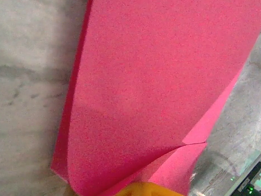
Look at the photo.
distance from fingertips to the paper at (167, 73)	53 millimeters
